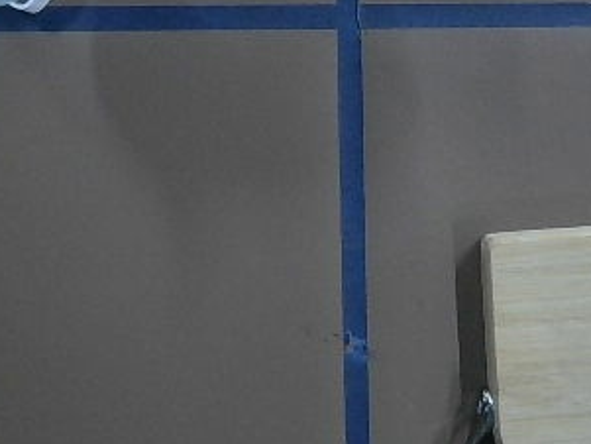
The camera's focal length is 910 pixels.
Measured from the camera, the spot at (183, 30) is 37.2 centimetres away.
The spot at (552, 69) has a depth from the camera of 36.5 centimetres.
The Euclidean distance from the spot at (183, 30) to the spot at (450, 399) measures 18.6 centimetres.
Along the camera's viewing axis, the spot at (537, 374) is 36.5 centimetres out.
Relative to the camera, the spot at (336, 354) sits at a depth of 38.0 centimetres.
